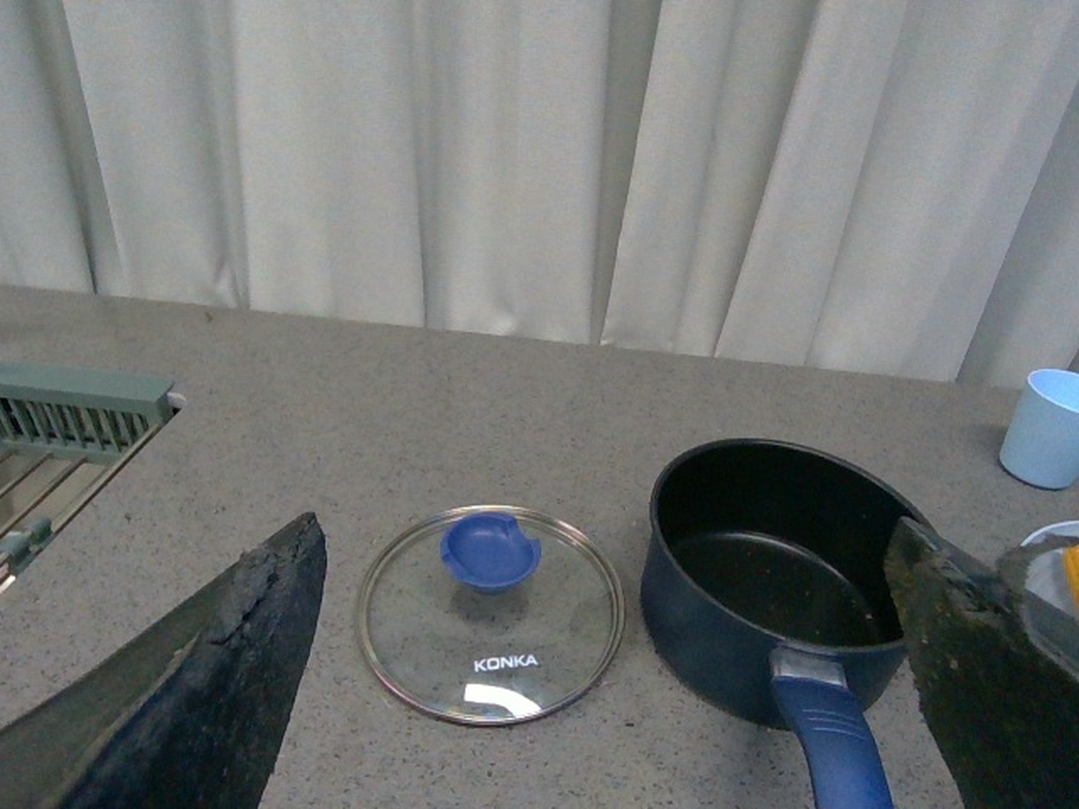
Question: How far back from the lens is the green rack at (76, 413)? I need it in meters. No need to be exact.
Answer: The camera is 0.62 m from the green rack at (76, 413).

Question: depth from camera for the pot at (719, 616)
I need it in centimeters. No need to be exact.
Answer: About 33 cm.

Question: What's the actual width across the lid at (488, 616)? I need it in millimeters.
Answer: Probably around 166 mm.

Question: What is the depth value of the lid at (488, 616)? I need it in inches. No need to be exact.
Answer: 17 in from the camera.

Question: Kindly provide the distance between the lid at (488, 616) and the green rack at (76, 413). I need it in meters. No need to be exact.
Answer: ~0.46 m

